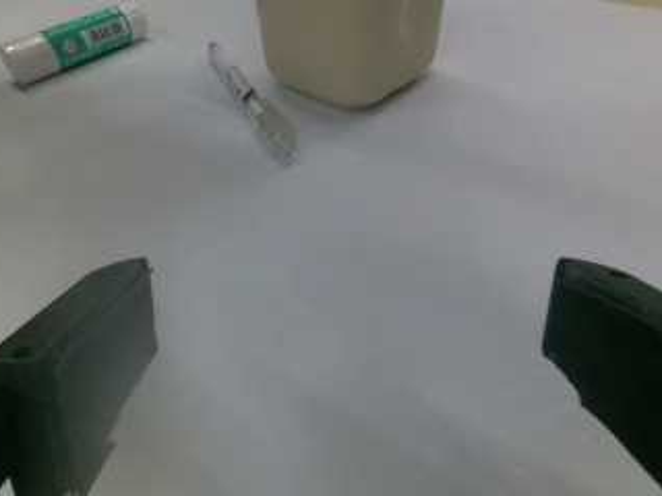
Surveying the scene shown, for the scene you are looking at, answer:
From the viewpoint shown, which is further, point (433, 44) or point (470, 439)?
point (433, 44)

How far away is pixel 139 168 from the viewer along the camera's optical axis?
216mm

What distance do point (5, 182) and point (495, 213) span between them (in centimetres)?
23.0

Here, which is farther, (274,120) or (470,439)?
(274,120)

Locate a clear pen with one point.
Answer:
(257, 100)

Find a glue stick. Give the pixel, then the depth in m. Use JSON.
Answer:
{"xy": [75, 42], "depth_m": 0.288}

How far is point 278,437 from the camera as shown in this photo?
127 mm

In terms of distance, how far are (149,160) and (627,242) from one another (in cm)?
21.2

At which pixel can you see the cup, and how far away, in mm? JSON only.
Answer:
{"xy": [350, 46], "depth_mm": 213}

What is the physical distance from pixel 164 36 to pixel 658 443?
365 millimetres

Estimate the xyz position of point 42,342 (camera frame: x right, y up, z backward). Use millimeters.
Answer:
(-40, -13, -60)

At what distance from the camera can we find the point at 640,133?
221 mm

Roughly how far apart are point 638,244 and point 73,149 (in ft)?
0.863

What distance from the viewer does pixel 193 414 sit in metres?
0.132

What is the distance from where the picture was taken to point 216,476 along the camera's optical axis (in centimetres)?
12.0

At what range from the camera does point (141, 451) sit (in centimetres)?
12.5

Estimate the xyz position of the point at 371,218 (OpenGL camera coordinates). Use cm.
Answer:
(1.6, 1.2, -18.8)

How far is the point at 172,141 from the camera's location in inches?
9.15

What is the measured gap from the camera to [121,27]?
1.004ft
